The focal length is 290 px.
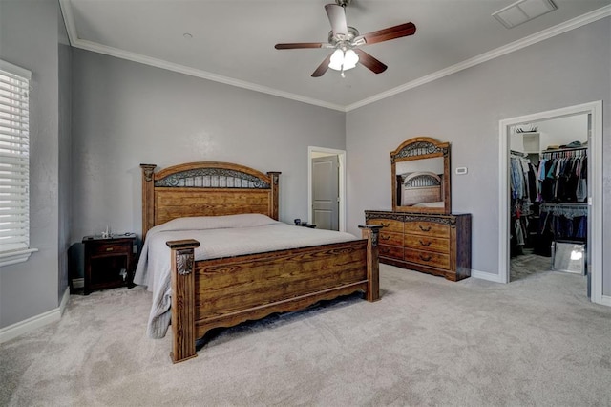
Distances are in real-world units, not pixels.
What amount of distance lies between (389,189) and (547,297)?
8.61 ft

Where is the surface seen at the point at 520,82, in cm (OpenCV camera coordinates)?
(261, -146, 357)

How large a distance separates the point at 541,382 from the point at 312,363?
1.36 meters

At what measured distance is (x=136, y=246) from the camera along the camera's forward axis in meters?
3.82

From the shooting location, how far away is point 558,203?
17.1ft

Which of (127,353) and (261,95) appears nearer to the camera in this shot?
(127,353)

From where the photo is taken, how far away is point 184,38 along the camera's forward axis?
136 inches

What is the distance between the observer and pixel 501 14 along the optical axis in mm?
2967

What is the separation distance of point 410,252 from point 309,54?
3093 mm

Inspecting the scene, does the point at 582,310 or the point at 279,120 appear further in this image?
the point at 279,120

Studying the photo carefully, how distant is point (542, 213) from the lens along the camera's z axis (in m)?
5.41

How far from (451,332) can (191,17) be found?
12.6 ft

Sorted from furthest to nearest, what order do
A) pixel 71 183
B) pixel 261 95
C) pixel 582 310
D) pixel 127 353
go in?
1. pixel 261 95
2. pixel 71 183
3. pixel 582 310
4. pixel 127 353

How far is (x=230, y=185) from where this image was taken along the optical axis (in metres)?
4.62

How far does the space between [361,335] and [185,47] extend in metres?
3.80

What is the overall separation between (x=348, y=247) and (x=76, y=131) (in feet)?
11.4

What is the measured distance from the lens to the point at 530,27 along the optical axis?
321 cm

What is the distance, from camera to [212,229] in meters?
3.79

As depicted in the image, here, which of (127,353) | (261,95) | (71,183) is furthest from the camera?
(261,95)

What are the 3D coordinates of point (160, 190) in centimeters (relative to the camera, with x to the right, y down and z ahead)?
(-196, -17, 399)

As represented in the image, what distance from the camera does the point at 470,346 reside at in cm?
216

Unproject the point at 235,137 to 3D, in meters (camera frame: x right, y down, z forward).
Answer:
(-1.13, -1.06, 4.73)

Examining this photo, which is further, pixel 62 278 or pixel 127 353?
pixel 62 278
